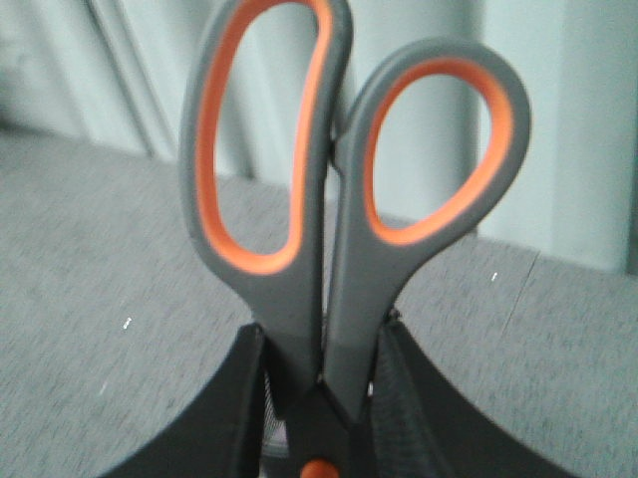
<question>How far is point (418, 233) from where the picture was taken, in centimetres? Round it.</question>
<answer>12 centimetres</answer>
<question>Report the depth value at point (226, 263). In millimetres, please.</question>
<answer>111 millimetres</answer>
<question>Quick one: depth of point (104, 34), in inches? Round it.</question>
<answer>25 inches</answer>
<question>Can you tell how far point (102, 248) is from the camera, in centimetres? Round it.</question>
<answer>57 centimetres</answer>
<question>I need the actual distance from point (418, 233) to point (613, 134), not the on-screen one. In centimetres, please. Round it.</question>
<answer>33 centimetres</answer>
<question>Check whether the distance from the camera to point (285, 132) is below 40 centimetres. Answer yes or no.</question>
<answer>No</answer>
